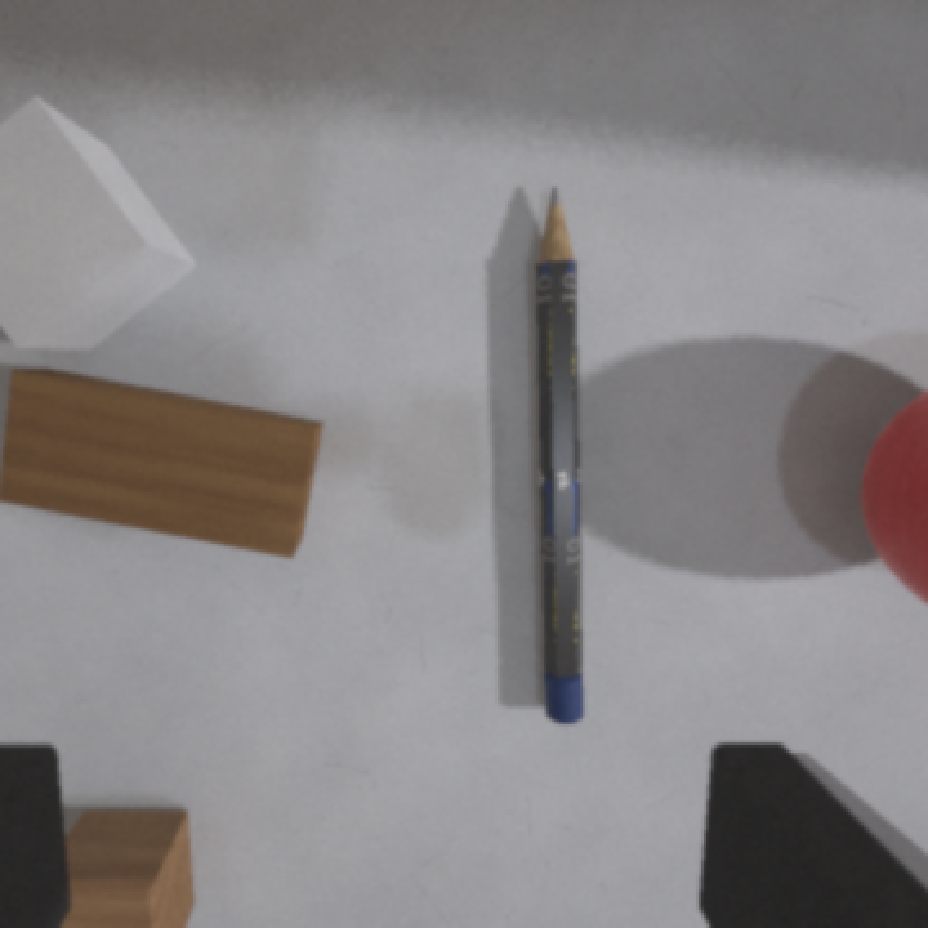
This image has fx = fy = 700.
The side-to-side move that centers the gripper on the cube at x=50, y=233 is 6.3 centimetres to the left.
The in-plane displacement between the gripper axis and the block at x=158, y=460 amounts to 5.0 centimetres to the left and 2.7 centimetres up.
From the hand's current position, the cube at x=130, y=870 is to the left.
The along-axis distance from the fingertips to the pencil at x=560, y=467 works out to 9.1 centimetres.
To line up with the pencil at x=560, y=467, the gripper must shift right.
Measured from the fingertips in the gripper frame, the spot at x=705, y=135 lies 7.2 centimetres to the right, 9.9 centimetres up and 10.0 centimetres forward.
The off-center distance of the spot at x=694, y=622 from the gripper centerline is 7.8 centimetres to the right.
